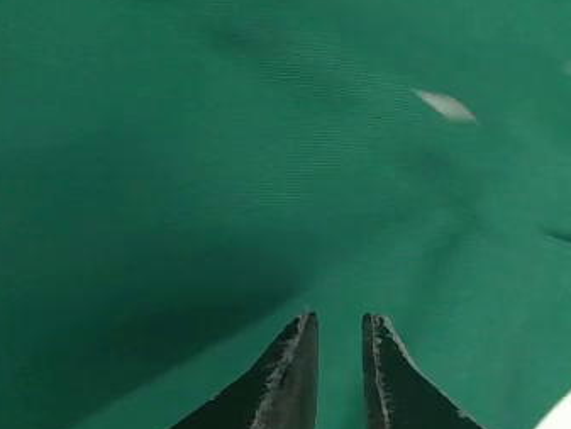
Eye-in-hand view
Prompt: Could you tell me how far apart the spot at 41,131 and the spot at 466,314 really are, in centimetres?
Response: 15.5 cm

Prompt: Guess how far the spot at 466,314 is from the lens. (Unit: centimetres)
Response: 23.8 cm

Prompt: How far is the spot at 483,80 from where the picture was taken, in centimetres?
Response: 22.2 cm

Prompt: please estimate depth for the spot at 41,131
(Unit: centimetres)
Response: 16.6 cm

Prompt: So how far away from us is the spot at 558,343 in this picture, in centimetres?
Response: 28.2 cm

